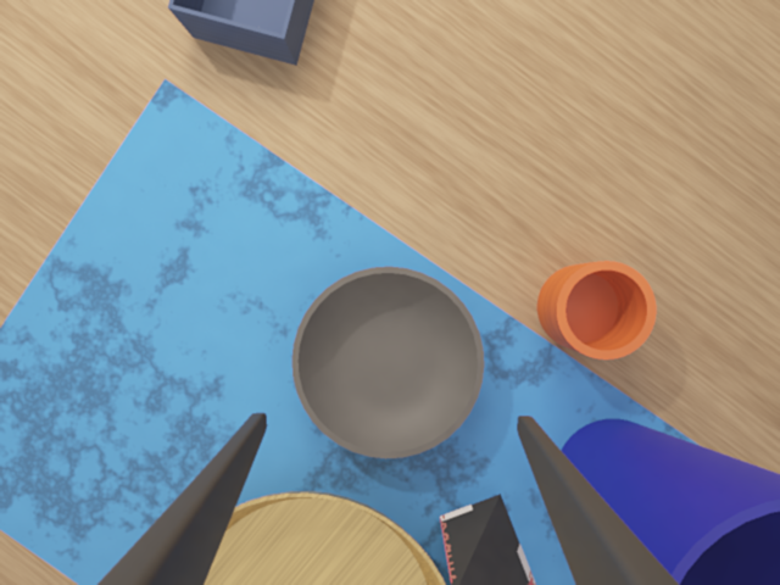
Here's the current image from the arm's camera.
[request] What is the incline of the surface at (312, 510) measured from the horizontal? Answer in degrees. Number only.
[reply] 0
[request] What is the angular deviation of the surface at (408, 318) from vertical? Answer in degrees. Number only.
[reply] 86
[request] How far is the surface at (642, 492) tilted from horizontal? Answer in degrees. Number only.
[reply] 83
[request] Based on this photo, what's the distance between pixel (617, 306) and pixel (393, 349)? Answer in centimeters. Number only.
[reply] 11.3
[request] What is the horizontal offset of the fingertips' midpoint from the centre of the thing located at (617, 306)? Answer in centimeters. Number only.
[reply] 9.6
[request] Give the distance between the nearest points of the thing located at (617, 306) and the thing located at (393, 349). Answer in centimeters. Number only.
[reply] 3.3
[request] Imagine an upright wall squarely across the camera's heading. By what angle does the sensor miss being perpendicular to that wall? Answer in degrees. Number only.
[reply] 2
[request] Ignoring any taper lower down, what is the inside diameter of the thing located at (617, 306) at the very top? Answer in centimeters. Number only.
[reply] 3.5
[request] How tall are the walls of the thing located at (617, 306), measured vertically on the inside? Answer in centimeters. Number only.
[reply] 2.6
